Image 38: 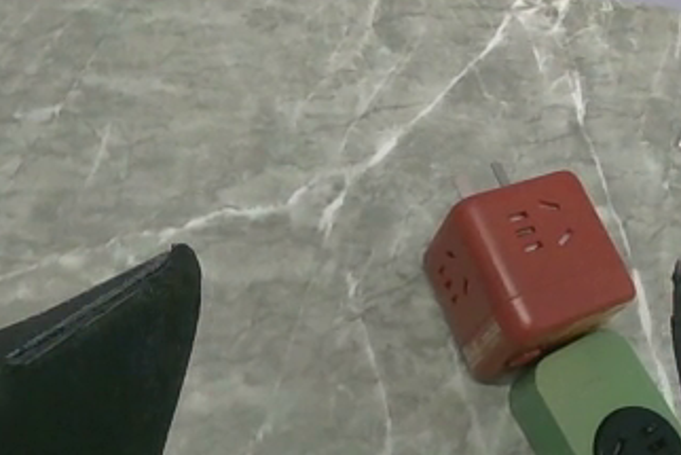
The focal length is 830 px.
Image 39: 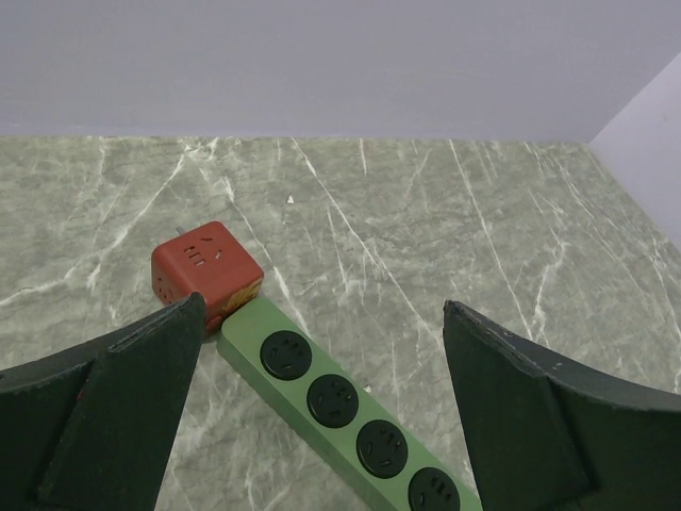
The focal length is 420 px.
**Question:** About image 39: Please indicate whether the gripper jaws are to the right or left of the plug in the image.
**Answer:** Right

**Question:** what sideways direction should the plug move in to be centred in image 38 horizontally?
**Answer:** Left

